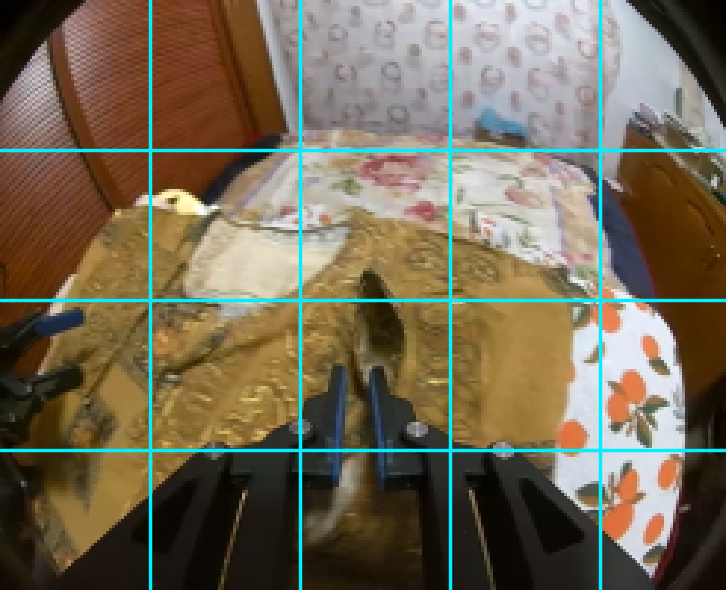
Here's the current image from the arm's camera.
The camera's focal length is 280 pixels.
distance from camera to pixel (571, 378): 12.3 centimetres
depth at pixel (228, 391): 15.0 centimetres
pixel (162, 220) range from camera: 27.3 centimetres
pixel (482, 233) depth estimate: 45.8 centimetres
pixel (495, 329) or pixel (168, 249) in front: Pixel (495, 329)
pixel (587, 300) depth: 15.0 centimetres
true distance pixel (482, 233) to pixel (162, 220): 50.1 centimetres
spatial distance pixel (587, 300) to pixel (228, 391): 24.9 centimetres
